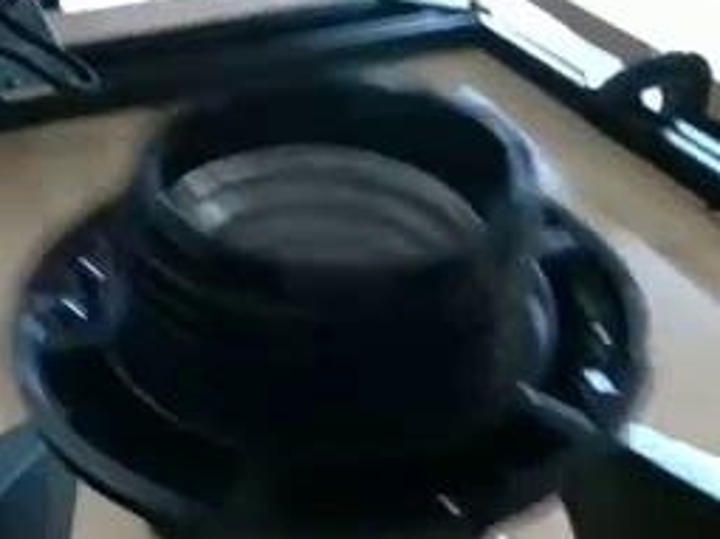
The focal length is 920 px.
Point (430, 317) lies at roughly 76 millimetres from the camera.
From where the picture was taken, point (430, 52) is about 641 millimetres away.
The depth of point (619, 500) is 96 millimetres.
Looking at point (125, 407) and point (108, 63), the camera sits closer to point (125, 407).
Point (354, 15) sits 656 millimetres from the camera.
